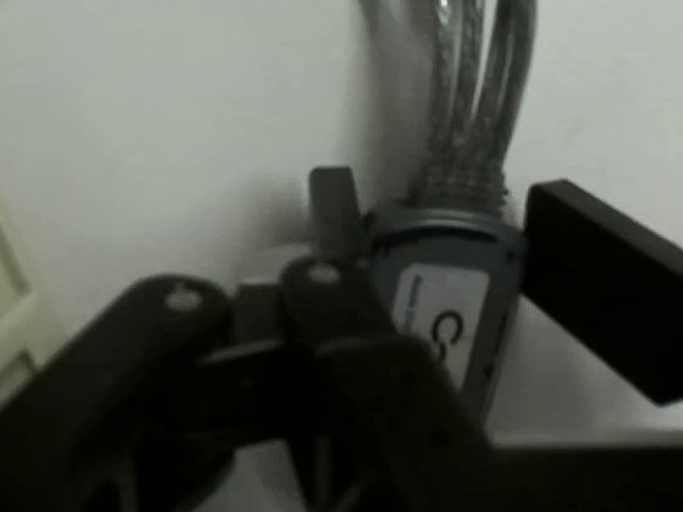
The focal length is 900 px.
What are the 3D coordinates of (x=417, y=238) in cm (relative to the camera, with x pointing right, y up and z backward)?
(1.3, 0.3, -15.3)

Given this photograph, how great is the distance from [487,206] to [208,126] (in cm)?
5.9

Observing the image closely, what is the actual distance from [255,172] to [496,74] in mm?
52

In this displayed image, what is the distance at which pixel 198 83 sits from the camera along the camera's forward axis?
0.178m

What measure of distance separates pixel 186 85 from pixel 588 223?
0.083 metres

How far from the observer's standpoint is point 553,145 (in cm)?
17.4

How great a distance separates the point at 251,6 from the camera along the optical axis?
17.3cm

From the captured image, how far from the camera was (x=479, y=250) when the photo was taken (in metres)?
0.154

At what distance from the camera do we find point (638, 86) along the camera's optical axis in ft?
0.548

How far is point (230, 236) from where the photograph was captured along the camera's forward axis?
0.187 metres

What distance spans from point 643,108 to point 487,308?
4.8 cm

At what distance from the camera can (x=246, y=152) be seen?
0.180 meters

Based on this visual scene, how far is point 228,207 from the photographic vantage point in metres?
0.184

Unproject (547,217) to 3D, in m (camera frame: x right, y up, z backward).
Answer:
(0.035, 0.007, -0.156)

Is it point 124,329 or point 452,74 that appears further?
point 452,74

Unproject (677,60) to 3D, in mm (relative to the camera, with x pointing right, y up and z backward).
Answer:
(61, 36, -164)

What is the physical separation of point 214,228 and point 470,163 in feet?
0.187

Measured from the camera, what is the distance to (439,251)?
0.153 m

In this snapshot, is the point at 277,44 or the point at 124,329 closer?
the point at 124,329
